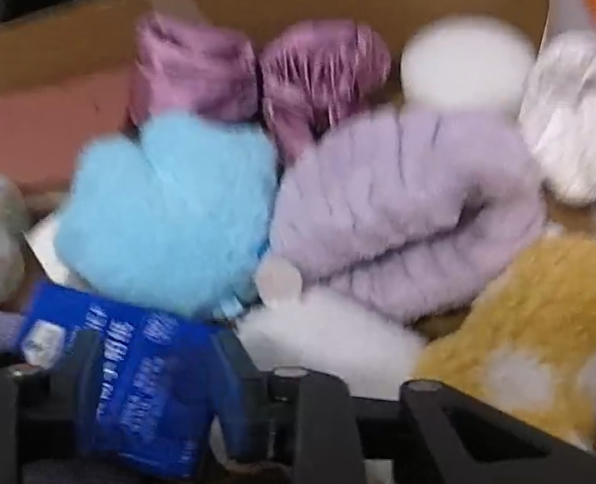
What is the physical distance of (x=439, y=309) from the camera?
190 mm

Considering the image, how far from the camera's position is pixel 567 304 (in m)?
0.154

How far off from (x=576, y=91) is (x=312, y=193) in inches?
3.84

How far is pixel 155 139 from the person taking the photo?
0.236 metres

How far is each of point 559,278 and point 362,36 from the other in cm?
14.6

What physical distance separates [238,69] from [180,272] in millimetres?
96

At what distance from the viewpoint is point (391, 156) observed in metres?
0.194

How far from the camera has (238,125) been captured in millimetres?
269

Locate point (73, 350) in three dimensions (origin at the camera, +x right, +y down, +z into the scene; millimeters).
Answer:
(-43, 22, 115)

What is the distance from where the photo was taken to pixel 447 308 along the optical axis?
0.628 feet

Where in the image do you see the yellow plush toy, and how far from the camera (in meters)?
(544, 331), 0.152 meters

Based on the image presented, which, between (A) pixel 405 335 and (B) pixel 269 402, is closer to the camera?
(B) pixel 269 402

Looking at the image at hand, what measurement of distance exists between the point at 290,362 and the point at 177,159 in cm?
9.7

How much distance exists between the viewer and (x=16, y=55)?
29.5 cm

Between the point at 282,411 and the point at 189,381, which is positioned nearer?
the point at 282,411

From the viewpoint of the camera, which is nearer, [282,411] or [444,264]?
[282,411]

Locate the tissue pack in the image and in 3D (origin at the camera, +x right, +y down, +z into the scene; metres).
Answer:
[141, 387], at (-0.044, 0.043, 0.174)

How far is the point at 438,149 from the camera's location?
0.189 meters

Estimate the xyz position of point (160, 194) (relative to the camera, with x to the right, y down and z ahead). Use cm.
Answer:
(-5.0, -1.7, 22.1)
